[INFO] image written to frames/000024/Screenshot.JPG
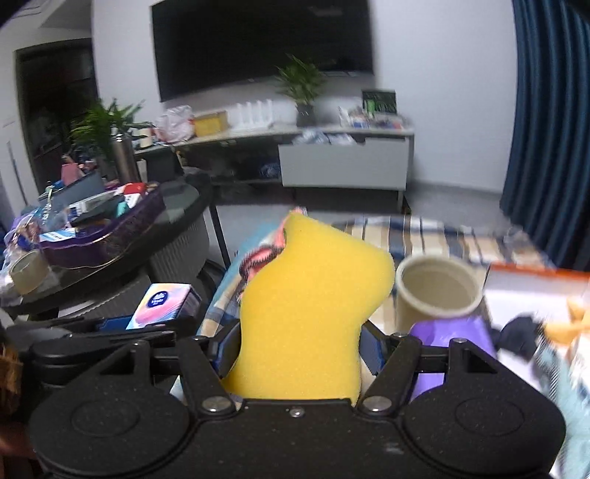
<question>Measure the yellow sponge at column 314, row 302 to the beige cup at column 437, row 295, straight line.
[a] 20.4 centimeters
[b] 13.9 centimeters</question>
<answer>a</answer>
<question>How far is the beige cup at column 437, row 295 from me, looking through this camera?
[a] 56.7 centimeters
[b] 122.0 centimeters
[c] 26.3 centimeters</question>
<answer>c</answer>
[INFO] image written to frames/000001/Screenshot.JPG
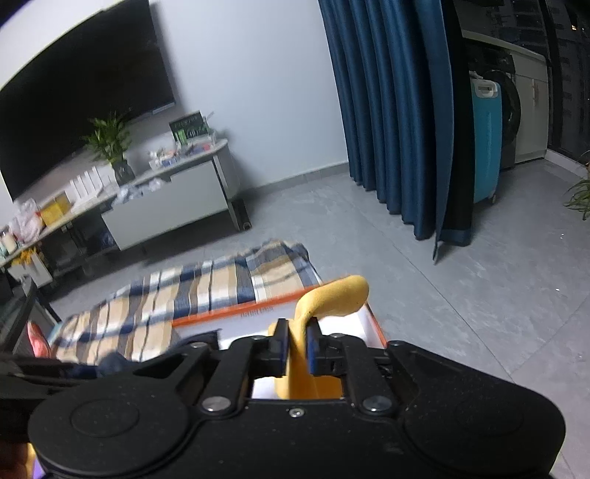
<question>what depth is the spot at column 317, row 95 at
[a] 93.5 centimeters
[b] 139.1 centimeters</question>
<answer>b</answer>
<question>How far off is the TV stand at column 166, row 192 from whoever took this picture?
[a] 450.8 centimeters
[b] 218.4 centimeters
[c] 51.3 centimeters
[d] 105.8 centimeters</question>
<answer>d</answer>
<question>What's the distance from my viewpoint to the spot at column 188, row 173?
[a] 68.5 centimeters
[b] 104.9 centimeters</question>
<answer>b</answer>
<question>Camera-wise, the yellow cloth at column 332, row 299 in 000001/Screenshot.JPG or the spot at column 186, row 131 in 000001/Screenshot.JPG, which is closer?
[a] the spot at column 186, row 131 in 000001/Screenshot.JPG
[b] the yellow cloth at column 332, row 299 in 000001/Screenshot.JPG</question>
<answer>b</answer>
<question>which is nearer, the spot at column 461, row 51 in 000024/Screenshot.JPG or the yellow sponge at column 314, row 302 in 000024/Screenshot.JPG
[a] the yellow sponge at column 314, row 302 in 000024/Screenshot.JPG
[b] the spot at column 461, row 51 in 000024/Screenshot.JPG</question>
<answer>a</answer>
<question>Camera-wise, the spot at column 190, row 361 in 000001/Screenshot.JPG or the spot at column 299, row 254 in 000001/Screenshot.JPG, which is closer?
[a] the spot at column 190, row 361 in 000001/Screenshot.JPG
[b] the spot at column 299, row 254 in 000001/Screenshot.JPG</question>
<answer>a</answer>
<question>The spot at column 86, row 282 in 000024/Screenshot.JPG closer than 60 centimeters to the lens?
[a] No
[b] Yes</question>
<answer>b</answer>
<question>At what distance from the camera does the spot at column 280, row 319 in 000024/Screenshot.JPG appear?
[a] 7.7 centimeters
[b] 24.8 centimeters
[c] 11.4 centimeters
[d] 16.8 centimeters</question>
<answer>c</answer>
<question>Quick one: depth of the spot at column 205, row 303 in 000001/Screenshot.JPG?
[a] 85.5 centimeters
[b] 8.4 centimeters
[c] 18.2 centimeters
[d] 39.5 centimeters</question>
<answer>d</answer>
